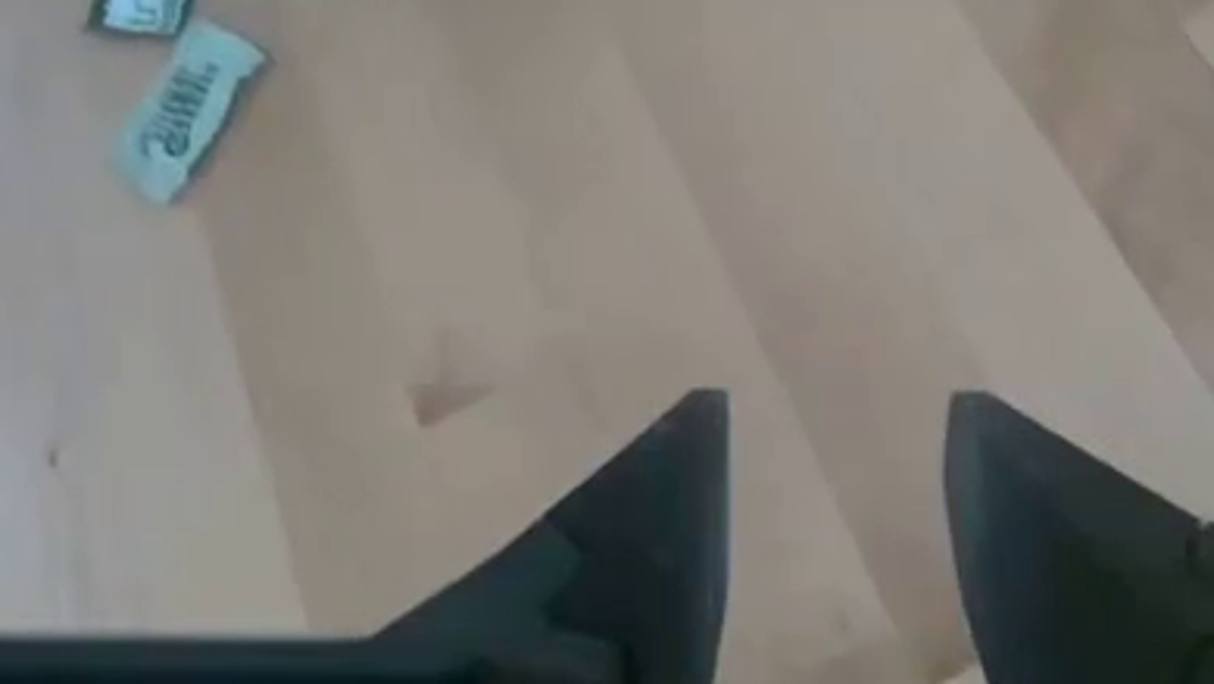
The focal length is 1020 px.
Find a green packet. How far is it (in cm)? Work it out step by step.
Pixel: (179, 123)
Edge pixels: (137, 188), (231, 36)
Span in pixels = √((231 − 137)² + (188 − 36)²) = 179 px
Actual span ≈ 5.8 cm
Depth = focal length × actual span ÷ span in pixels = 1020 × 5.8 ÷ 179 = 33.1 cm
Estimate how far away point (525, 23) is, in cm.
31.7
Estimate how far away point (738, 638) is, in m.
0.243
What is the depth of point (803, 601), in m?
0.243
